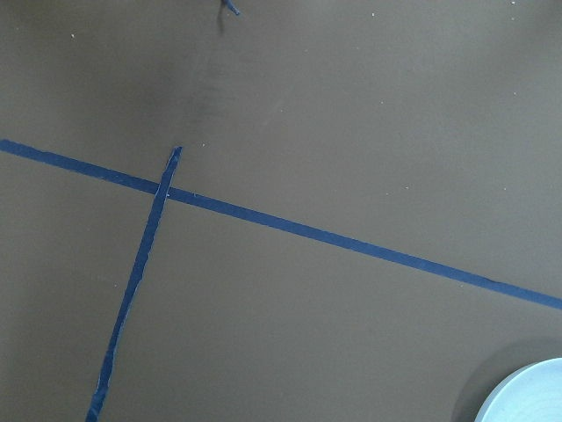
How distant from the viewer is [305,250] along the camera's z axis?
35.1 cm

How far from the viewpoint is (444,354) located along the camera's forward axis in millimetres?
361

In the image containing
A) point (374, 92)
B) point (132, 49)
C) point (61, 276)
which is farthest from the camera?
point (374, 92)

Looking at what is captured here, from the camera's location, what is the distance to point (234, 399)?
0.33 metres

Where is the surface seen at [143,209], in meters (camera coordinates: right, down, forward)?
(-0.113, -0.003, 0.335)

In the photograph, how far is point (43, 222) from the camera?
0.32m

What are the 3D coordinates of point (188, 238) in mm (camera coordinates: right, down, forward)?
(-77, 21, 338)

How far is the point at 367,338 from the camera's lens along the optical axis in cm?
35.2

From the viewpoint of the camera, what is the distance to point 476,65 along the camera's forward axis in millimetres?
389

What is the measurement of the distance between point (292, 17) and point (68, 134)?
0.715 feet

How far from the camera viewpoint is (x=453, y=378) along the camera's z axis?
361 millimetres

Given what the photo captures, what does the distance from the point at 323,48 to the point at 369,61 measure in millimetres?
44

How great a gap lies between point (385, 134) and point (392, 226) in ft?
0.27

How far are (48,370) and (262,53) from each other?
313mm

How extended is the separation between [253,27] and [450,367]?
348 millimetres

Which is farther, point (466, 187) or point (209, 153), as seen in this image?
point (466, 187)

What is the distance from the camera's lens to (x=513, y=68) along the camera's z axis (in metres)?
0.39

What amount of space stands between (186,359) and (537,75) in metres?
0.42

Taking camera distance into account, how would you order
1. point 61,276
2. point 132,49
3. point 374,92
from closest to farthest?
point 61,276, point 132,49, point 374,92

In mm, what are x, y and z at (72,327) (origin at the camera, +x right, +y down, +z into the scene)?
(-164, 89, 320)

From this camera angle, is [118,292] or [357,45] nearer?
[118,292]

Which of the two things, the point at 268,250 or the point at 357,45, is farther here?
the point at 357,45

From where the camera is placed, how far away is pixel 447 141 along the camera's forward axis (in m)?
0.38
